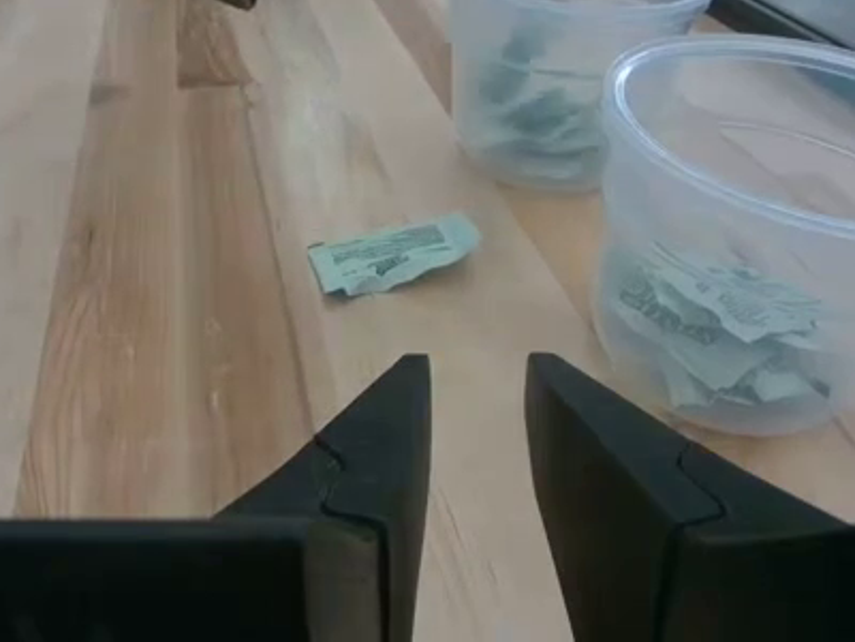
The small crinkly green-and-white packet seen at (x=370, y=264) — real length? Reply in plain English.
It measures roughly 2.6 in.
